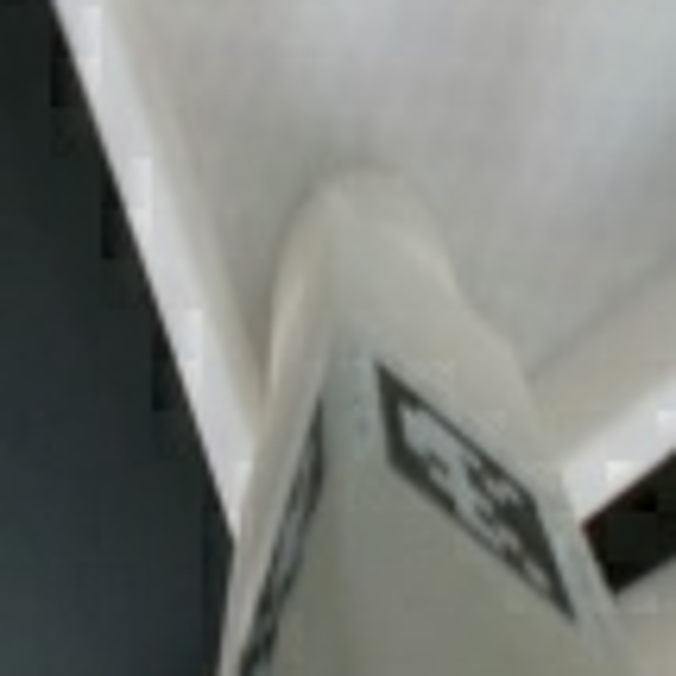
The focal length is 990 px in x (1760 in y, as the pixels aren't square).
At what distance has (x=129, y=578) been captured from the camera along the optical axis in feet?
0.62

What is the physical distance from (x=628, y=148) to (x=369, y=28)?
0.156 ft

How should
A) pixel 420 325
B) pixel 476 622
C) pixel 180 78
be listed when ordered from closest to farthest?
pixel 476 622 → pixel 420 325 → pixel 180 78

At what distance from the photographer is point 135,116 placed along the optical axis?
14.6 centimetres

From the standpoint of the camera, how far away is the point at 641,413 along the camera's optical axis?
0.15 metres

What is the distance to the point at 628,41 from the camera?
17.4cm

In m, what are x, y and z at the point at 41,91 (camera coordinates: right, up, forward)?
(-0.051, 0.024, 0.175)

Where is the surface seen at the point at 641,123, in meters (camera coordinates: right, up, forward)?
(0.053, 0.021, 0.176)

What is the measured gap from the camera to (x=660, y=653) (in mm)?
183

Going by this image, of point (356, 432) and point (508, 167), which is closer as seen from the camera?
point (356, 432)

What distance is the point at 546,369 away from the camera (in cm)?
18.0

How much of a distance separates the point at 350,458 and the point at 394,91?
97 millimetres

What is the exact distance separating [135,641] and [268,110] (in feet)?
0.21

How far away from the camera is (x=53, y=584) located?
190 millimetres

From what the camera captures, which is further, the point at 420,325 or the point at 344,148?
the point at 344,148

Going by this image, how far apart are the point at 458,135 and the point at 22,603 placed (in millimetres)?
96

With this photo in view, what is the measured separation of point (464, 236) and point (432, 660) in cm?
11.2

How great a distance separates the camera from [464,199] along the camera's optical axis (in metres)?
0.18

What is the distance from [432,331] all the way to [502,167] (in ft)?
0.23

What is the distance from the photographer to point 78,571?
0.19m

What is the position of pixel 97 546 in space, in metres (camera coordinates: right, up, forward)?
(-0.045, -0.022, 0.189)

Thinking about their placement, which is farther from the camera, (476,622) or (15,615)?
(15,615)

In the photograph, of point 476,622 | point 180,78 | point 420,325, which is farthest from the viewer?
point 180,78
